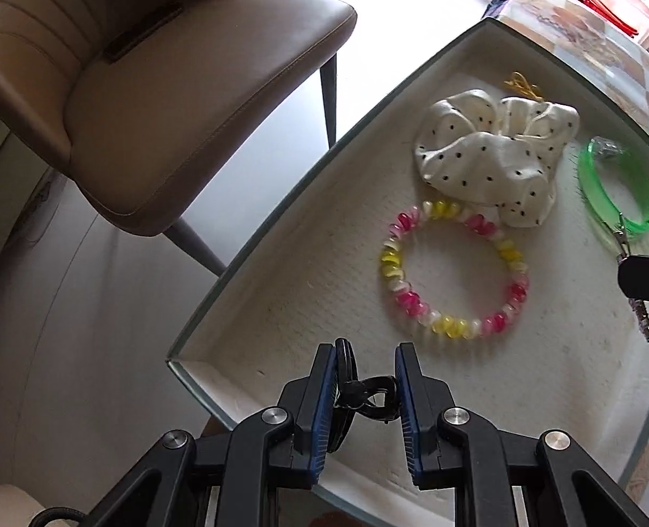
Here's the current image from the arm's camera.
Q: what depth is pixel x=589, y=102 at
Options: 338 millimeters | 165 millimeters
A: 165 millimeters
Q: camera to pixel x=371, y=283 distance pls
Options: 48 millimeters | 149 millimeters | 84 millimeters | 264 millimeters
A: 149 millimeters
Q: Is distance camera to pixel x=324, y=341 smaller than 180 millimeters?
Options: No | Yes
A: Yes
